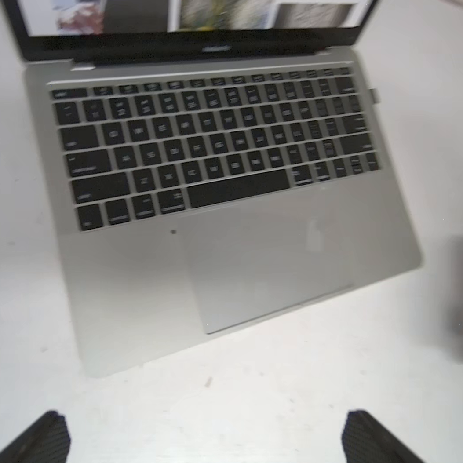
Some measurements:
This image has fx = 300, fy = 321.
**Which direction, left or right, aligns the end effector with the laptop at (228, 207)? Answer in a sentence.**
Relative to the end effector, the laptop falls on the right.

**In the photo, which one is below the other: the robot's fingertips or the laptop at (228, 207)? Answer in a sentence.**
In the photo, the robot's fingertips are below the laptop at (228, 207).

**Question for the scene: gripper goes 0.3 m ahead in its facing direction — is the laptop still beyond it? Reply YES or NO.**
NO

